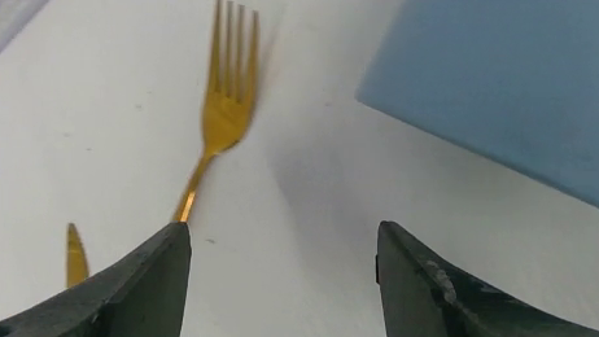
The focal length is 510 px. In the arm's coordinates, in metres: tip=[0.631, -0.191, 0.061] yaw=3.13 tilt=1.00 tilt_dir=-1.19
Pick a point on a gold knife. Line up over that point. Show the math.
Gold knife: pixel (78, 265)
Spot straight below the gripper: (332, 222)
Offset right in the picture ≈ -0.139 m
Offset up in the picture ≈ -0.028 m
Picture right, in the arm's axes = (cos(yaw), sin(yaw)) = (cos(3.13), sin(3.13)) = (-1.000, 0.012)
Picture up, in the arm's axes = (-sin(yaw), cos(yaw)) = (-0.012, -1.000)
Move = offset right * picture right + offset up * picture up = -0.139 * (-1.000, 0.012) + (-0.028) * (-0.012, -1.000) = (0.139, 0.026) m
Goal = tip + move = (0.631, -0.191) + (0.139, 0.026) = (0.770, -0.165) m
Length of the move = sqrt(0.139^2 + 0.026^2) = 0.141 m
Lined up before the move (within 0.02 m)? 0.141 >= 0.02, so no
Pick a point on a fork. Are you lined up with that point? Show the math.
Fork: pixel (234, 70)
Spot straight below the gripper: (332, 222)
Offset right in the picture ≈ -0.039 m
Offset up in the picture ≈ 0.058 m
Picture right, in the arm's axes = (cos(yaw), sin(yaw)) = (cos(3.13), sin(3.13)) = (-1.000, 0.012)
Picture up, in the arm's axes = (-sin(yaw), cos(yaw)) = (-0.012, -1.000)
Move = offset right * picture right + offset up * picture up = -0.039 * (-1.000, 0.012) + 0.058 * (-0.012, -1.000) = (0.038, -0.058) m
Goal = tip + move = (0.631, -0.191) + (0.038, -0.058) = (0.669, -0.249) m
Length of the move = sqrt(0.038^2 + (-0.058)^2) = 0.069 m
Lined up (within 0.02 m)? 0.069 >= 0.02, so no
